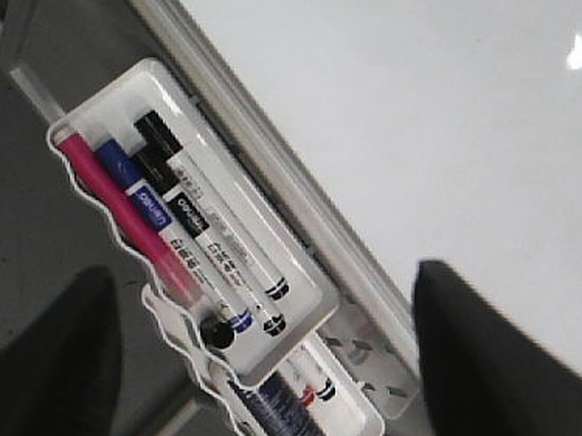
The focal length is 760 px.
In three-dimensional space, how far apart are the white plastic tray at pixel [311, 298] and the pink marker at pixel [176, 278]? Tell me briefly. ~0.09 meters
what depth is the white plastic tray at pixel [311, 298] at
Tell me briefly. 0.48 meters, roughly.
